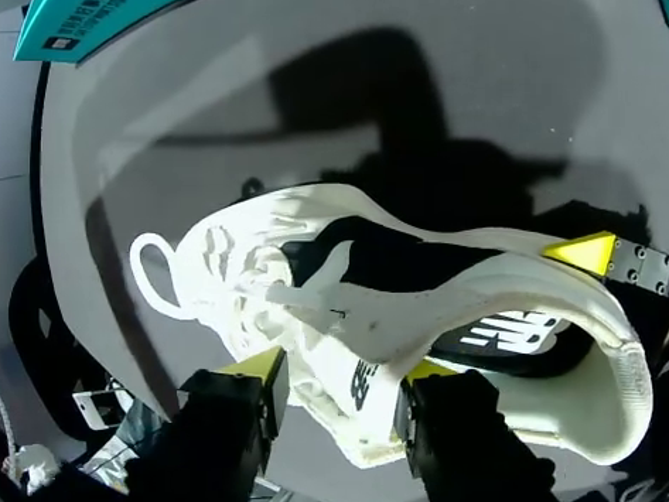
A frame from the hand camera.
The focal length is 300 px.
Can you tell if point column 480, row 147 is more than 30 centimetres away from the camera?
No.
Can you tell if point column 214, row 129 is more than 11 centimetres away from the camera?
Yes.
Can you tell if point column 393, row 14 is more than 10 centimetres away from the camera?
Yes.
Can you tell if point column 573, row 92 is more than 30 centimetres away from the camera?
No.
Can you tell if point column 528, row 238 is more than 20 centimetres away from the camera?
No.
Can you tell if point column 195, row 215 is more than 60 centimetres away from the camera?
No.
